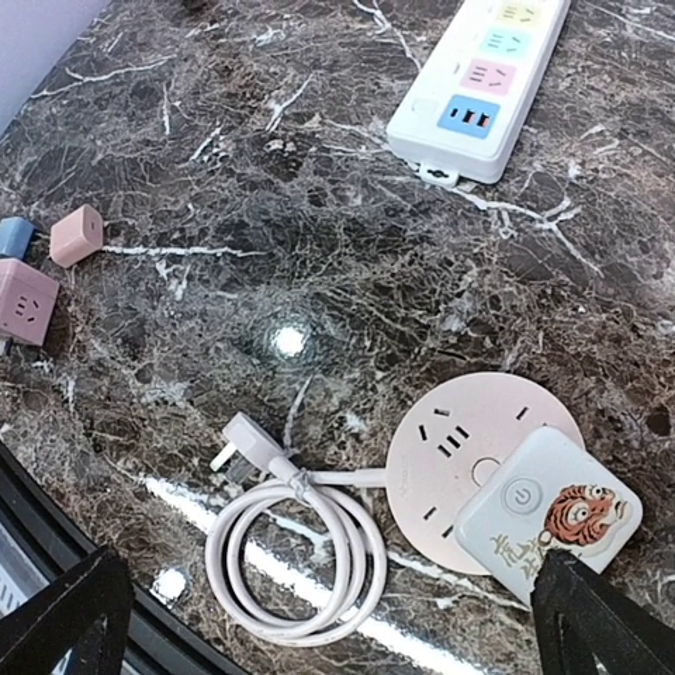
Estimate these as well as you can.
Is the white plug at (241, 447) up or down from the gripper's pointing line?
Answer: Down
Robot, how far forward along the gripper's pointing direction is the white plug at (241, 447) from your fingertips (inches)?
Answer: 5 in
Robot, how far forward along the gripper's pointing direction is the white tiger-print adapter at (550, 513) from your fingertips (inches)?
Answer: 2 in
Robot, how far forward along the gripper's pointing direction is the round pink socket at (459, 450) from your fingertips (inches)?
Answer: 5 in
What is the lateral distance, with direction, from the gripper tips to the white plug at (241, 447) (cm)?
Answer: 5 cm to the left
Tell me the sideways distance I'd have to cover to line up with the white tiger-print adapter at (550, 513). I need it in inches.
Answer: 3 in to the right
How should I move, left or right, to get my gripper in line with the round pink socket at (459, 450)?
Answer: Right
